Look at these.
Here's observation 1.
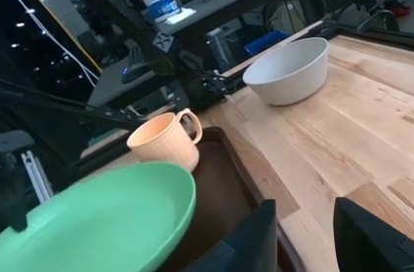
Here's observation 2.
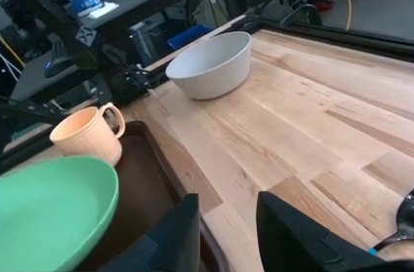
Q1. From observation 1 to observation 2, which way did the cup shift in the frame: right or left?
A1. left

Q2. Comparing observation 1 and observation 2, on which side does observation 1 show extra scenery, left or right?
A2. left

